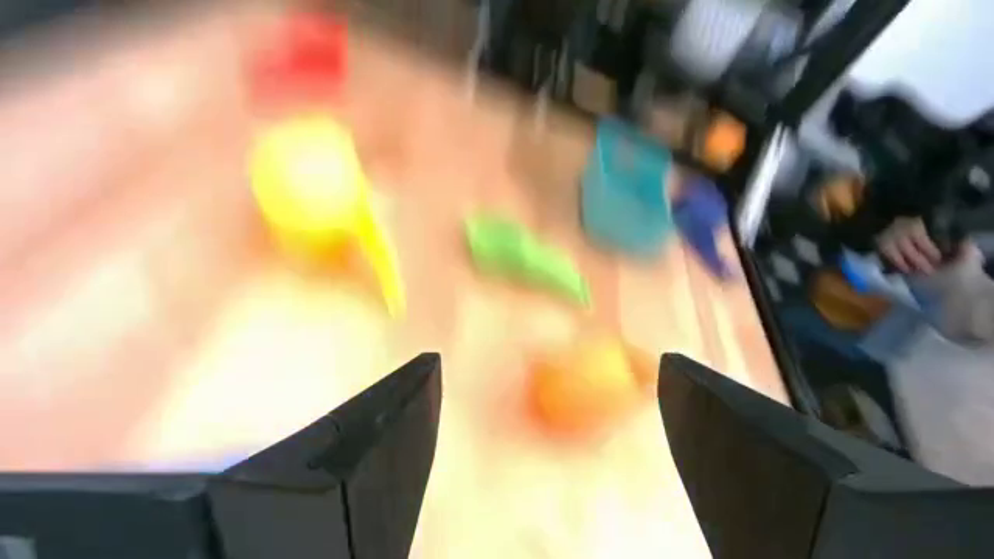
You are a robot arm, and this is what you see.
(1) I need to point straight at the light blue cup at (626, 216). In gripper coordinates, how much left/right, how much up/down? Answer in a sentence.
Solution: In the tool frame, pointing the fingers straight at the light blue cup at (626, 216) calls for a shift of 117 mm right and 55 mm down.
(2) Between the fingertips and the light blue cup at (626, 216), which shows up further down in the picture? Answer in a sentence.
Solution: In the picture, the fingertips appear further down.
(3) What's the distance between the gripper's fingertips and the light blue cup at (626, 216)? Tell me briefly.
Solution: Around 434 mm to the light blue cup at (626, 216).
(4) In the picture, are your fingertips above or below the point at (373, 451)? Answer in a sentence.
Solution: The fingertips appear above the point at (373, 451) in the picture.
